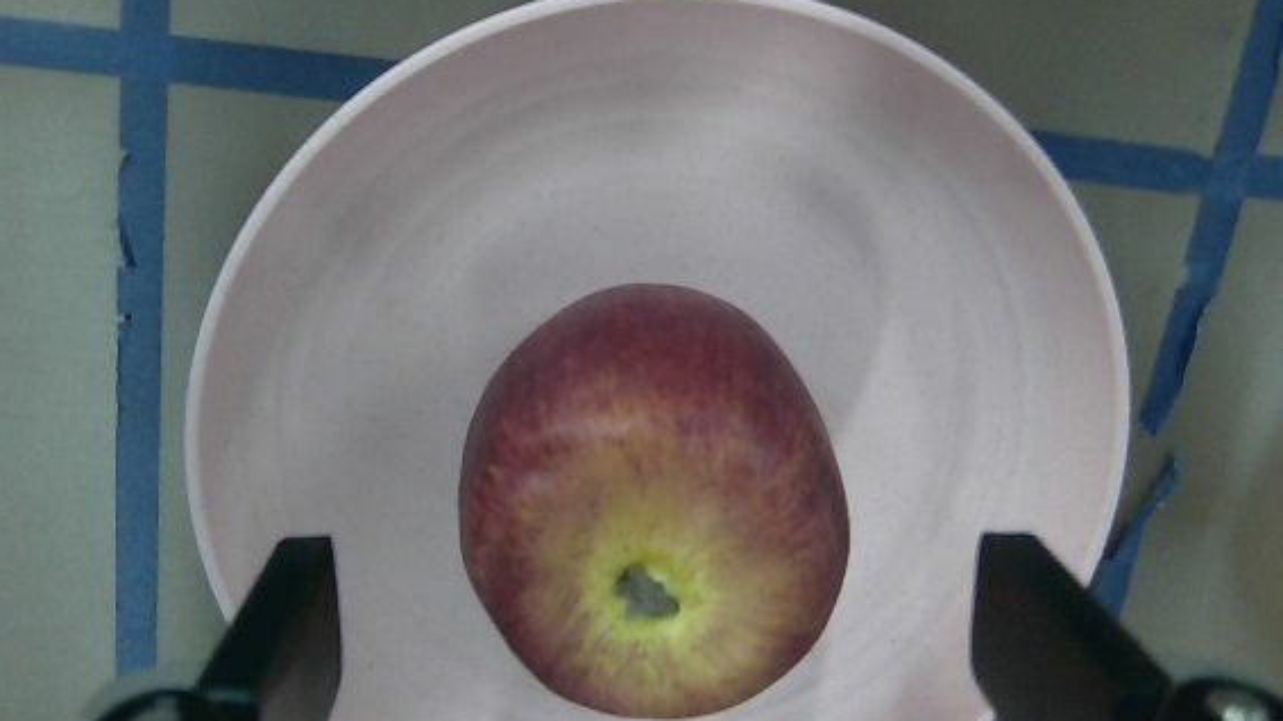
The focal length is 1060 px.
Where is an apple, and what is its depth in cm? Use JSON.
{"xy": [656, 518], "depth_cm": 17.4}
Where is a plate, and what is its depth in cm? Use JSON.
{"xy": [755, 148], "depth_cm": 22.1}
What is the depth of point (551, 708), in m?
0.26
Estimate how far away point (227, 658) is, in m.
0.11
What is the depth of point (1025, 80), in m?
0.23
